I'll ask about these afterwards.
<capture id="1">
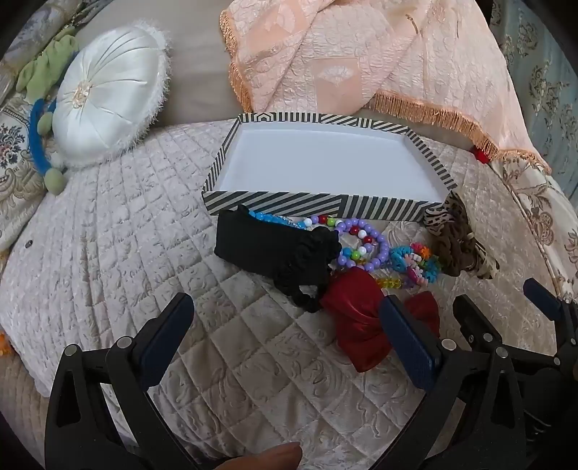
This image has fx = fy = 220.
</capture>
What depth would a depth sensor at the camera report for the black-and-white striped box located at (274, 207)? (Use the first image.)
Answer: 9.3 inches.
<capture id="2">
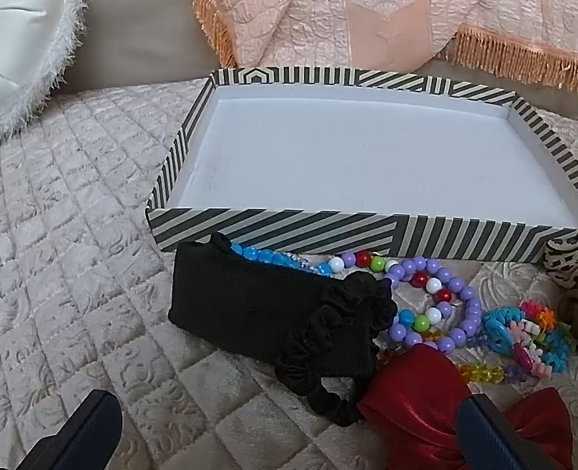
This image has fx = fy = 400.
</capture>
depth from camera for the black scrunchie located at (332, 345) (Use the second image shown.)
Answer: 6.4 inches.
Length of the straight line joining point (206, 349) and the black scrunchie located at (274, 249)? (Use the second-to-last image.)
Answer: 3.9 inches.
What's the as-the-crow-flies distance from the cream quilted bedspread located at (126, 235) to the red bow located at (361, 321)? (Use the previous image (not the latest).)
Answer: 11.0 inches.
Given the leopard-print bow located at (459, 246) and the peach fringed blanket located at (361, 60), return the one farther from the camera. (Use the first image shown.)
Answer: The peach fringed blanket.
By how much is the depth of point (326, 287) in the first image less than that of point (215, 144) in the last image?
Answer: 6.7 inches.
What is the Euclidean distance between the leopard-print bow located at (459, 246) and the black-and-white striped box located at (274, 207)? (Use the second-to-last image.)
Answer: 8.0 inches.
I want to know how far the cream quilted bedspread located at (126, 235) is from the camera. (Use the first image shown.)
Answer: 9.2 inches.
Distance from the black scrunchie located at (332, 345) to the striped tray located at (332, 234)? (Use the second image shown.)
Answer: 3.4 inches.
